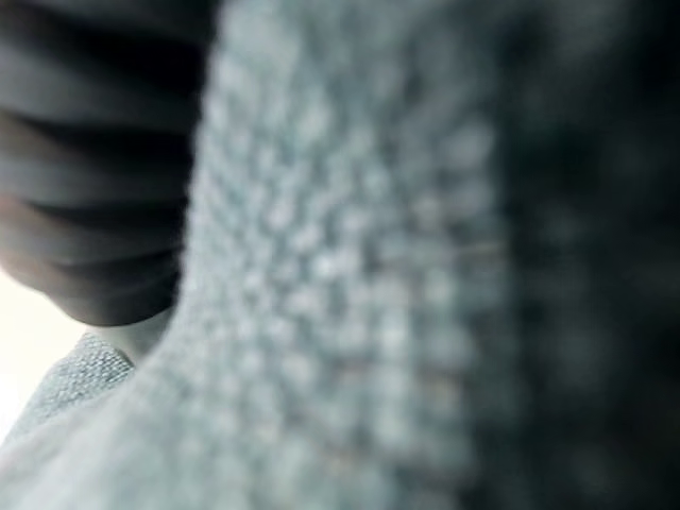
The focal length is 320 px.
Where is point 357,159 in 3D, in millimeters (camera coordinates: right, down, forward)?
(4, -17, 50)

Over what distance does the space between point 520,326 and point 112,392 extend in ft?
0.324

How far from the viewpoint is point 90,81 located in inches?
3.03

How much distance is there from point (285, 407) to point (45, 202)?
0.100m

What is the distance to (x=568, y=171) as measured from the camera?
44mm

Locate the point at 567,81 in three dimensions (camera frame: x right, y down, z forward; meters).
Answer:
(0.032, -0.025, 0.043)

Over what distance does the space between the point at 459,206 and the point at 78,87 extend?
0.093 m

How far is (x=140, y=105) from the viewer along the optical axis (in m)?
0.085

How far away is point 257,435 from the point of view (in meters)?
0.047

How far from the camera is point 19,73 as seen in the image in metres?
0.073

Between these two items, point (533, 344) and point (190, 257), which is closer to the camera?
point (533, 344)

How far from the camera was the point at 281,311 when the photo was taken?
2.33 inches

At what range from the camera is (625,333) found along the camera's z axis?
0.133ft

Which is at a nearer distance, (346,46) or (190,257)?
(346,46)

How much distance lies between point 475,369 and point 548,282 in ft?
0.052

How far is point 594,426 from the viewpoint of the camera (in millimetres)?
41

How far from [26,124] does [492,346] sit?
0.119 m

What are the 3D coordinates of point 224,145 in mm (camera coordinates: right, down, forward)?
(-18, -21, 55)

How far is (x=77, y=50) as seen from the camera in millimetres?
73

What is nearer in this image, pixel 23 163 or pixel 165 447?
pixel 165 447
